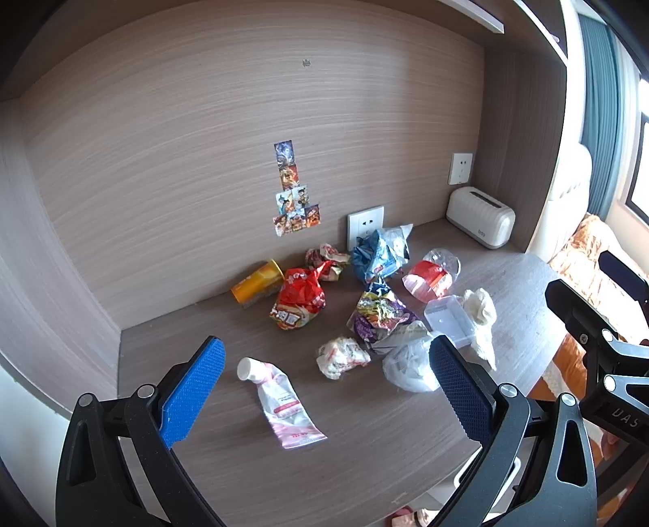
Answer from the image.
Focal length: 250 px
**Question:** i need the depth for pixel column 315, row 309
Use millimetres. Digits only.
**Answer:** 374

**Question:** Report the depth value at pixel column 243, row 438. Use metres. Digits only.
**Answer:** 0.246

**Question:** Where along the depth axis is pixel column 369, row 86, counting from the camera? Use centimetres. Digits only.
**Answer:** 31.8

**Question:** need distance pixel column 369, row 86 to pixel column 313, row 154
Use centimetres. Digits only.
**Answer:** 15.2

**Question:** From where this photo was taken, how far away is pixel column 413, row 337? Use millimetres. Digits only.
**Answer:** 288

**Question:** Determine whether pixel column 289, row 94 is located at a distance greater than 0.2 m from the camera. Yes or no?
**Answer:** Yes.

